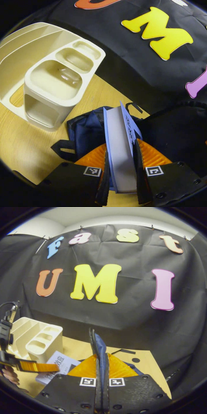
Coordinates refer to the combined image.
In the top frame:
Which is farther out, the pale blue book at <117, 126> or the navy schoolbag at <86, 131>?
navy schoolbag

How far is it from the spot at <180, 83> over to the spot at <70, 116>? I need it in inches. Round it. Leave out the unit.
24

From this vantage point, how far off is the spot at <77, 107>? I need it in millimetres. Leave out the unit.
319

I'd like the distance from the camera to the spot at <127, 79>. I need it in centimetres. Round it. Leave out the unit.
51

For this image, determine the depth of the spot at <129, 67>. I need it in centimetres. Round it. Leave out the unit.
46

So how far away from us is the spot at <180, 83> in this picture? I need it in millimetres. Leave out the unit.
423

